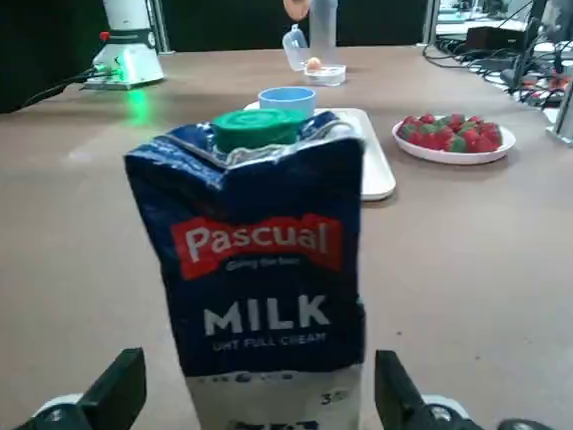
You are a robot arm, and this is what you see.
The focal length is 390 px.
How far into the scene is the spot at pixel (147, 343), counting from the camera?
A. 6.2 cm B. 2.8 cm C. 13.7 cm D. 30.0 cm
D
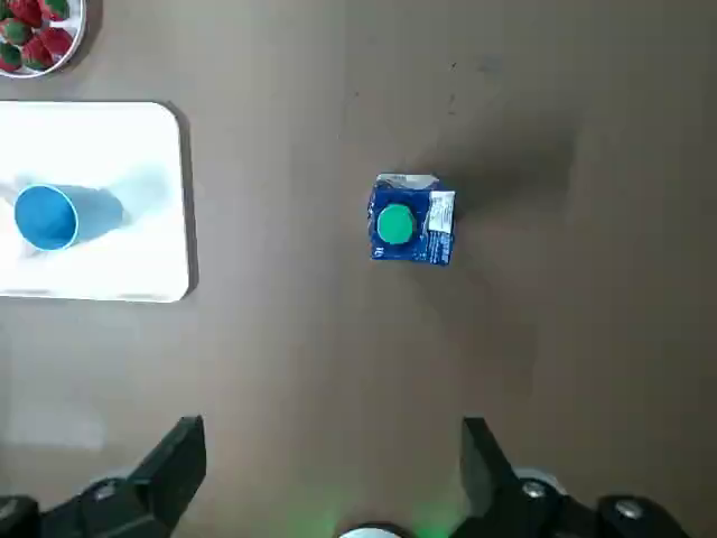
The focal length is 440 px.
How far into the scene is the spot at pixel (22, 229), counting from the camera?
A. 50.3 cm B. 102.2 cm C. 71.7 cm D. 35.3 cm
A
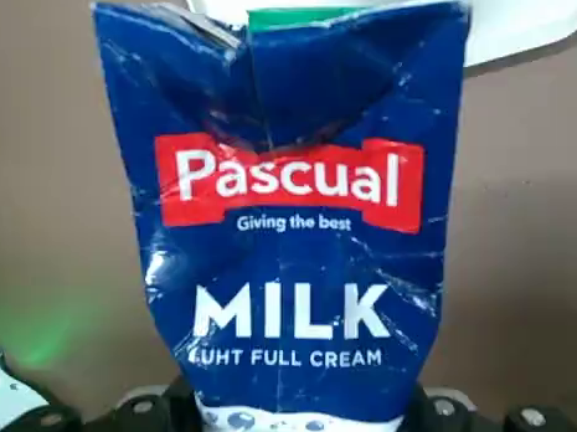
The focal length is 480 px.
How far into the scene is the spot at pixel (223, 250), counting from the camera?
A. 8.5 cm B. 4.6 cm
A
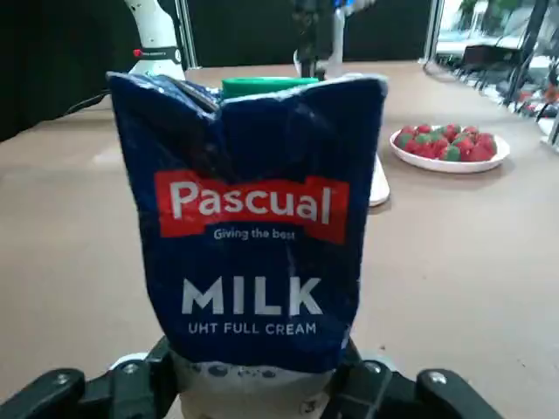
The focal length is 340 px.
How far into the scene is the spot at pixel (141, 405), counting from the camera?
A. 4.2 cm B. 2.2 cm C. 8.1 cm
C
